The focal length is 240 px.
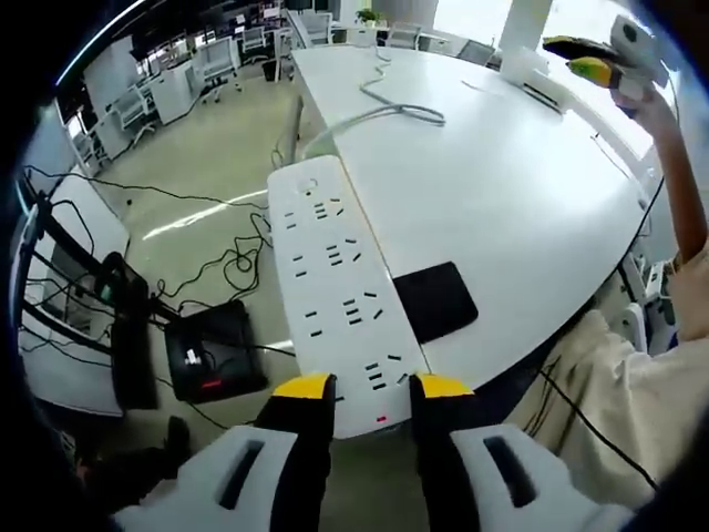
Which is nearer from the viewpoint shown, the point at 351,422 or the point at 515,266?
the point at 351,422

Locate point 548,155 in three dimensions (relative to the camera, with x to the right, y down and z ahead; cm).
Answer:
(37.0, -22.9, 32.9)

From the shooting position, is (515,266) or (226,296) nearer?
(515,266)

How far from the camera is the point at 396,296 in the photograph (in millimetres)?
148

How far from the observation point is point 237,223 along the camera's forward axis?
1.072m

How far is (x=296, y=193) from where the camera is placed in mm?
188

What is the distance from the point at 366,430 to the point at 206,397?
95.8 cm

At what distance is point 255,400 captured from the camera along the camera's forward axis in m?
0.720

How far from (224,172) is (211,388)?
1.327 meters

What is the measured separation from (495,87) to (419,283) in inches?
36.08

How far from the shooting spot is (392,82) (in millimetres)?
392

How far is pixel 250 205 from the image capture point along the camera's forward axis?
3.720 feet

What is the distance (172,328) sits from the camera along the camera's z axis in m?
0.705

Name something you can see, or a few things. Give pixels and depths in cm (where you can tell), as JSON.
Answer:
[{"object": "white cable", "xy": [391, 106]}, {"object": "black box", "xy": [211, 349], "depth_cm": 72.1}, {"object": "white power strip", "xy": [338, 288], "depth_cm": 14.9}]

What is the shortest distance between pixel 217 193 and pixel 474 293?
1510 millimetres

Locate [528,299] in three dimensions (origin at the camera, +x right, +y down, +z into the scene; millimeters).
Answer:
(143, 29, 171)

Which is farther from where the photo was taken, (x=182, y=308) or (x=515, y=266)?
(x=182, y=308)

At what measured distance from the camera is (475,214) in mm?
210
